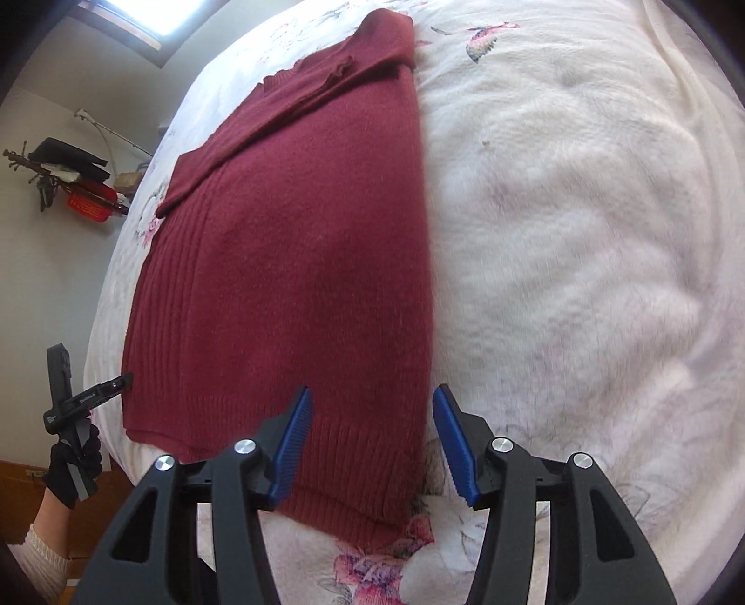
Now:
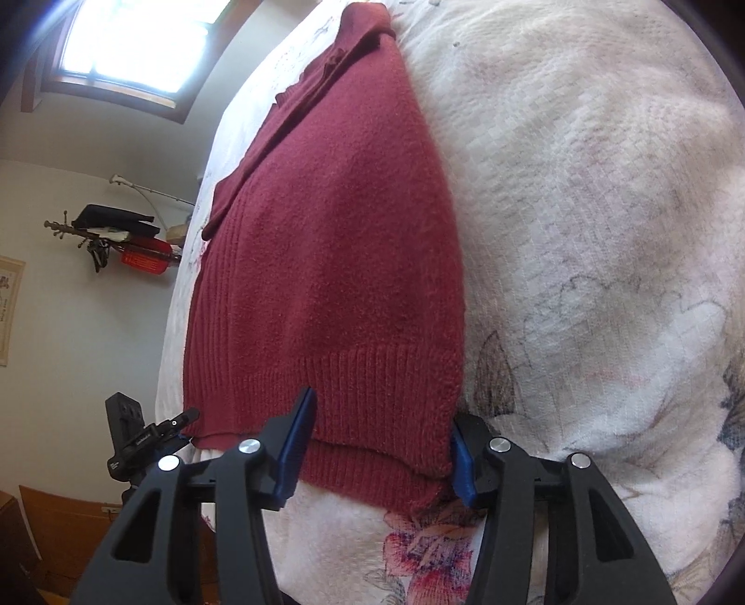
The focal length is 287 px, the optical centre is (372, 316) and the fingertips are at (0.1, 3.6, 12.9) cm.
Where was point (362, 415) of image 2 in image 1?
[322, 469]
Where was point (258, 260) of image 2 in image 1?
[221, 282]
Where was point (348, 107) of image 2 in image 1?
[348, 153]
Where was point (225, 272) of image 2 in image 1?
[181, 274]
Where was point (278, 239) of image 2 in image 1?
[246, 272]
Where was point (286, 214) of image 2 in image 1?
[258, 248]
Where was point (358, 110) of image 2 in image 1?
[358, 167]
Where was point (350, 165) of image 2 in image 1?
[340, 240]
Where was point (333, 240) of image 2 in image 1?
[310, 311]
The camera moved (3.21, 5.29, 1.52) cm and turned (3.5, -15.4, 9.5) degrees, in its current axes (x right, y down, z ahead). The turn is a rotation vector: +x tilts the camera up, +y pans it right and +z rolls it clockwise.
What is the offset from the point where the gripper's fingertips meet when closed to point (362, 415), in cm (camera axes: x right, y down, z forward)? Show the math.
In image 1: (322, 469)
Lens distortion: too large to triangulate
Depth by eye ≈ 12.4 cm
Right of the camera ≈ -0.5 cm
Down from the camera ≈ 4.5 cm
Offset = (right, down, depth) - fingertips = (-0.5, 4.5, 12.4) - (0.1, 3.6, 12.9) = (-0.6, 0.9, -0.5) cm
Between the fingers? yes
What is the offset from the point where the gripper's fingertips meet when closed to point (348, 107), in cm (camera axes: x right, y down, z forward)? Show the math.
In image 1: (348, 153)
Lens distortion: too large to triangulate
Depth by eye ≈ 17.7 cm
Right of the camera ≈ -1.8 cm
Down from the camera ≈ -16.1 cm
Offset = (right, down, depth) - fingertips = (-1.8, -16.1, 17.7) - (0.1, 3.6, 12.9) = (-1.9, -19.7, 4.8) cm
Between the fingers? no
